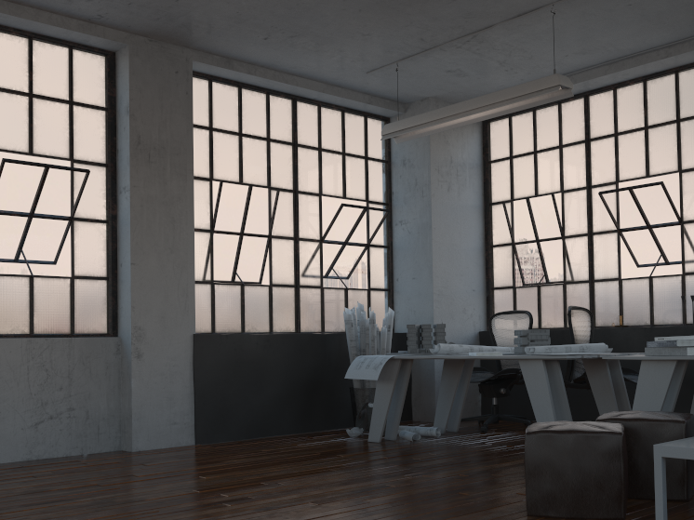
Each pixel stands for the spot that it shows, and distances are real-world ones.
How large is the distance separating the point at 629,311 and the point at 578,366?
3.41 feet

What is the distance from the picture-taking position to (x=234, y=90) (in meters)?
7.57

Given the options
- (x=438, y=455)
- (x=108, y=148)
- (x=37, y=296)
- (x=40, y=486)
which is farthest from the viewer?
(x=108, y=148)

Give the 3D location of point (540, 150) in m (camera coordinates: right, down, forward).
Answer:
(1.95, -1.10, 8.31)

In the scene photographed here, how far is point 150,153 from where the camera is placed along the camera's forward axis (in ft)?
21.9

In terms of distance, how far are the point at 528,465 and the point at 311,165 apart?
194 inches

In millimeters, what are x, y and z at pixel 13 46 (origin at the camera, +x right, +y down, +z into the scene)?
(-2457, -1571, 6316)

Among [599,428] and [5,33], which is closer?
[599,428]

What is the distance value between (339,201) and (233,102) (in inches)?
609

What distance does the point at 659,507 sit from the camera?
2.67 m

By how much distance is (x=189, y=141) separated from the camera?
6917mm

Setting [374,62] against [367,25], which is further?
[374,62]

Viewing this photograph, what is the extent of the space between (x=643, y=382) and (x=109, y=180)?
4309 millimetres

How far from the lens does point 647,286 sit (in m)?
7.34

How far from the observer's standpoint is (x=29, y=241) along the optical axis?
6417mm

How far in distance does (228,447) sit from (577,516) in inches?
137

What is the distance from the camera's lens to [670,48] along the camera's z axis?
699 centimetres

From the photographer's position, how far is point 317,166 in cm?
813

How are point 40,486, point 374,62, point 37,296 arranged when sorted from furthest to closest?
point 374,62 > point 37,296 > point 40,486

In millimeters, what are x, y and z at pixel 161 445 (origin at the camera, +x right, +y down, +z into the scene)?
(-1463, 1461, 6490)

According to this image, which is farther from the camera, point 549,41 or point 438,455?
point 549,41

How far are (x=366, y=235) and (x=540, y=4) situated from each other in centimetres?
302

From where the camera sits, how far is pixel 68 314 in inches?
251
